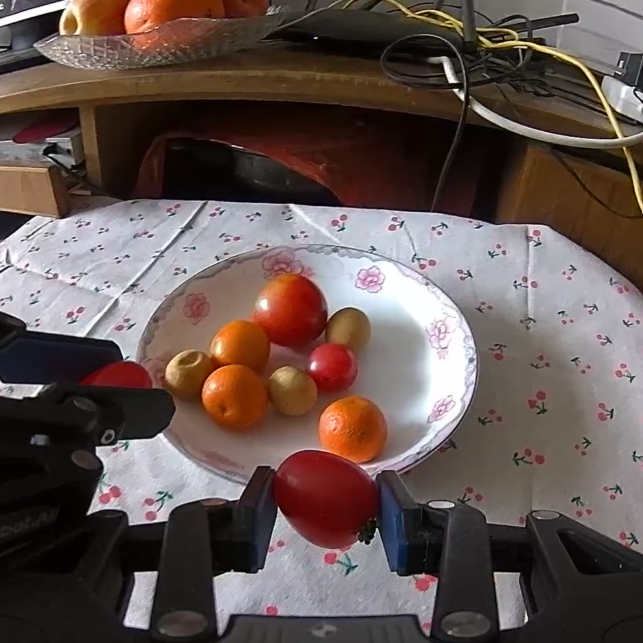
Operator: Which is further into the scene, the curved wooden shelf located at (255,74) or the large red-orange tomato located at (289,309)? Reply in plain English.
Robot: The curved wooden shelf is more distant.
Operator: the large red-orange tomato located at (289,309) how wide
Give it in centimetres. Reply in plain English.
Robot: Close to 4.2 cm.
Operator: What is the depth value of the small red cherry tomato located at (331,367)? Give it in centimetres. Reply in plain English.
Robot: Close to 25.1 cm.
